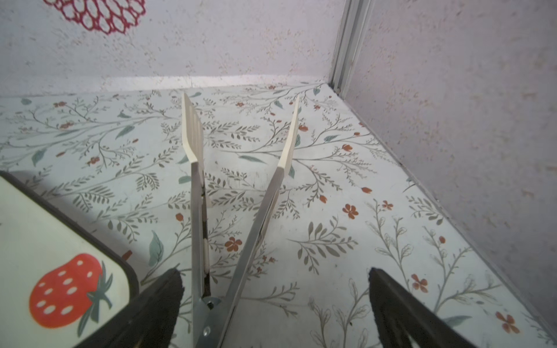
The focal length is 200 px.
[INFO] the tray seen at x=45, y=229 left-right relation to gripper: left
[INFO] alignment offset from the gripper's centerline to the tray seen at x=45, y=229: left: 203 mm and down: 34 mm
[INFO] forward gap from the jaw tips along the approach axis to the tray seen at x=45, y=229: 72 mm
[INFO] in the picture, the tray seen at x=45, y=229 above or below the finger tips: above
